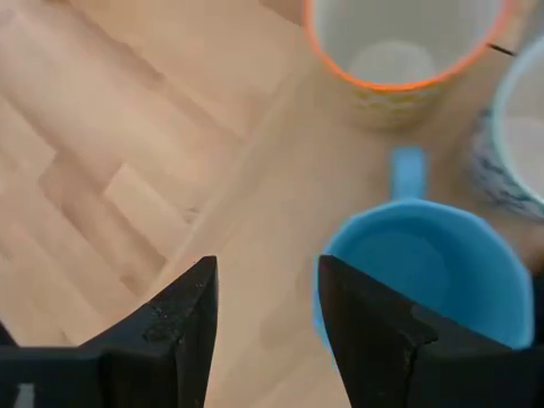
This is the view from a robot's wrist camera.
In the picture, is moving to the orange-rimmed mug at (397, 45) from the centre a move away from or towards the right edge?
Answer: towards
Suppose someone pokes the handle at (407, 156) so it slides right in the picture; does it go away from the centre or toward the centre of the frame?
Answer: away from the centre
When handing tools across in bottom-to-top image order, which of the handle or the orange-rimmed mug passes over first?
Answer: the handle
Should a rope on the orange-rimmed mug be pulled rightwards to centre it in the frame?
Answer: no
With the gripper at the image centre, which of its sides is more likely to bump the handle, right or left?
Answer: right
